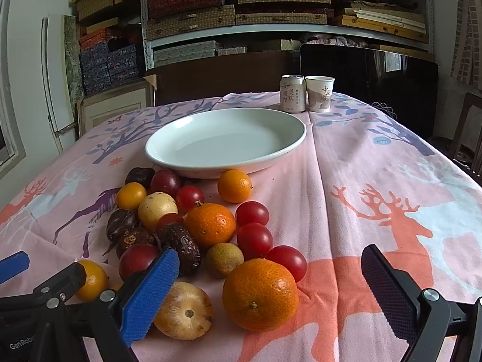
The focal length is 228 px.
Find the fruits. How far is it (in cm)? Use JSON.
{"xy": [210, 228], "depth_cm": 17.1}
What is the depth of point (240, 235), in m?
0.179
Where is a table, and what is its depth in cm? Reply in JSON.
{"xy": [399, 190], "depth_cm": 25.0}
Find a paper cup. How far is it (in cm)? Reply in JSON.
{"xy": [320, 93], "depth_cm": 50.0}
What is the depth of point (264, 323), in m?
0.112
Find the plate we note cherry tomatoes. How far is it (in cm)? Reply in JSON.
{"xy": [251, 213], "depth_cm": 20.0}
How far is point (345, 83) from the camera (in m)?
1.154
